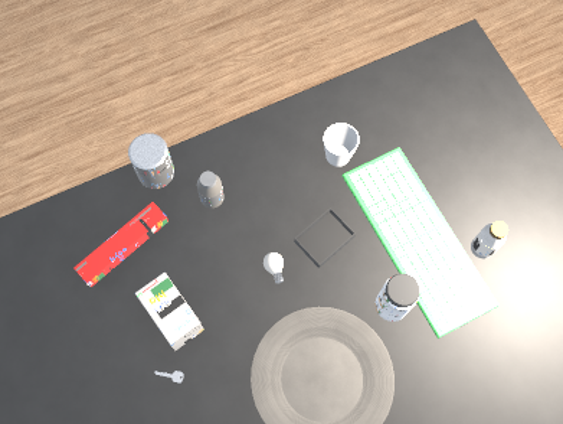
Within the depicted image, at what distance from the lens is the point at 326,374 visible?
1316mm

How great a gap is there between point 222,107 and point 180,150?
1.079 metres

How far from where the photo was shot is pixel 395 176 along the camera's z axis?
1.427 metres

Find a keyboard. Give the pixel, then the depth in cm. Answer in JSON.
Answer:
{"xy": [419, 241], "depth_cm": 138.5}

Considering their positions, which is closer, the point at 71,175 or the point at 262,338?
the point at 262,338

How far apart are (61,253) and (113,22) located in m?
1.471

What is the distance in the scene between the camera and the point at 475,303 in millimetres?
1348

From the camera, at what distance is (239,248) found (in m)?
1.394

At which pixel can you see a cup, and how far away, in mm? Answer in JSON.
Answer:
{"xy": [340, 143], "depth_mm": 1455}

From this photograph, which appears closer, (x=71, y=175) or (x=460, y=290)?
(x=460, y=290)

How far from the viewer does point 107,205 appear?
1419 millimetres

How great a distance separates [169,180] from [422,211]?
19.58 inches

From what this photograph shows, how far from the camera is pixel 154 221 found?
4.503 feet

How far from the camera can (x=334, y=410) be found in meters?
1.296

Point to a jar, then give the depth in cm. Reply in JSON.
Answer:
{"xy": [398, 297], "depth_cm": 123.1}

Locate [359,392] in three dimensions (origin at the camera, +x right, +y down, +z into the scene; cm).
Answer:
(13.7, 32.1, 130.6)

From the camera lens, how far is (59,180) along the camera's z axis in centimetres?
241.5

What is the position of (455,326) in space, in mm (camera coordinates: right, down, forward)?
(315, 207, 1337)

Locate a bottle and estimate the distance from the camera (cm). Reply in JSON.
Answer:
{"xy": [490, 240], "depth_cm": 130.9}

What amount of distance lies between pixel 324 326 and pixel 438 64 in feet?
2.000
